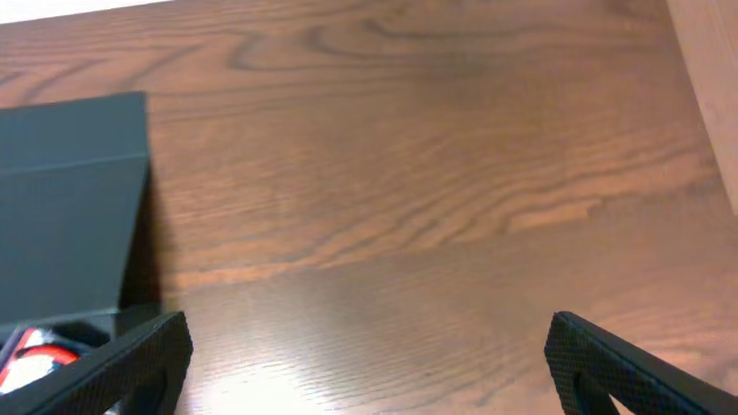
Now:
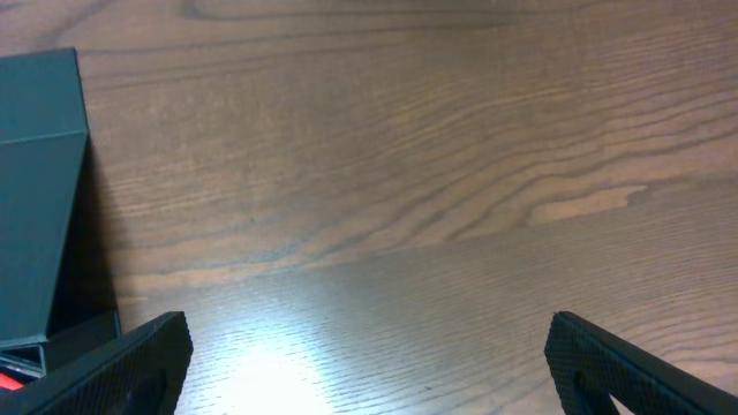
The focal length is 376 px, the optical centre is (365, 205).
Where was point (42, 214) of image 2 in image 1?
[112, 217]
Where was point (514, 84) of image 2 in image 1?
[490, 120]
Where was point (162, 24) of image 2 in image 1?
[213, 74]
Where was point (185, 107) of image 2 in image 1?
[227, 137]
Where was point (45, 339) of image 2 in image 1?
[117, 311]
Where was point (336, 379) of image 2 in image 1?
[347, 366]
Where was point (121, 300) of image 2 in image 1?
[166, 294]
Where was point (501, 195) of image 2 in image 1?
[483, 207]
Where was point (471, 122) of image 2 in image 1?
[456, 149]
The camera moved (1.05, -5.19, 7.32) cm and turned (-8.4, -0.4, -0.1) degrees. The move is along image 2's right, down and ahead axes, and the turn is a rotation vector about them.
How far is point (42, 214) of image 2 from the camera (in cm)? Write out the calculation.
Match in image 1: (112, 217)
Lens distortion: small
With the camera's turn undone = (112, 217) rotated by (8.4, 0.4, 0.1) degrees = (114, 161)
Shift in x = 114 - 42 = 72 px
Pixels from centre = 114 - 365 = -251 px
Depth = (focal length * move right - pixels from centre * move ahead) / shift = (376 * 1.05 - (-251) * 7.32) / 72 = (394.8 - (-1837.32)) / 72 = 2232.12 / 72 = 31.0 cm
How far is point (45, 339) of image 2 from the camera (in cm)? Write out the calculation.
Match in image 1: (117, 311)
Lens distortion: small
With the camera's turn undone = (117, 311) rotated by (8.4, 0.4, 0.1) degrees = (128, 253)
Shift in y = 253 - 339 = -86 px
Pixels from centre = 253 - 205 = 48 px
Depth = (focal length * move down - pixels from centre * move ahead) / shift = (376 * (-5.19) - 48 * 7.32) / (-86) = (-1951.44 - 351.36) / (-86) = -2302.8 / (-86) = 26.8 cm
